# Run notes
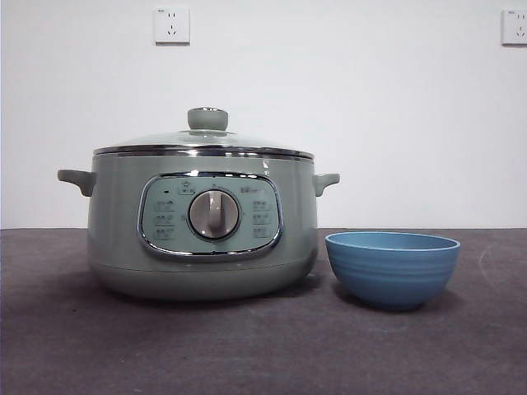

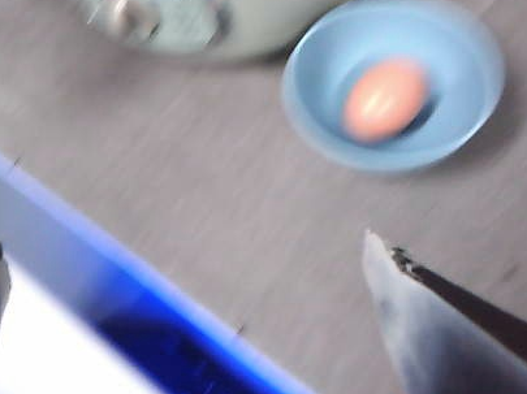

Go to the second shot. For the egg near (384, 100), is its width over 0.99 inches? Yes
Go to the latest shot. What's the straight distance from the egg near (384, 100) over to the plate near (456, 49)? Close to 2.2 inches.
